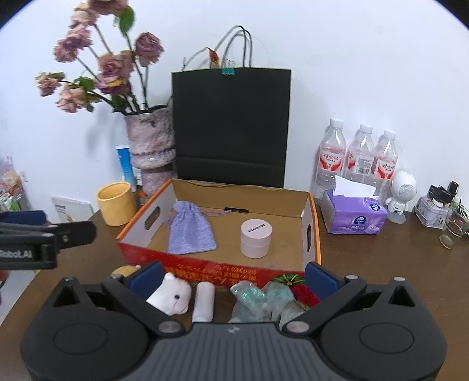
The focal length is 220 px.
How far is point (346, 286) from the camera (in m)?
0.078
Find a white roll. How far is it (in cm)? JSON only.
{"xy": [204, 302], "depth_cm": 29.1}
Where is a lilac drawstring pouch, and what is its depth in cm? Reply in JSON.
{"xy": [190, 231], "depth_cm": 43.7}
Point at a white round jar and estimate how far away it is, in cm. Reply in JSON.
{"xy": [256, 234], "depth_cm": 37.2}
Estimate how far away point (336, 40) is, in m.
0.346
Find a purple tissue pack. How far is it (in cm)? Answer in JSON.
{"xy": [353, 215], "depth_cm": 41.1}
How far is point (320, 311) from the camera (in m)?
0.063
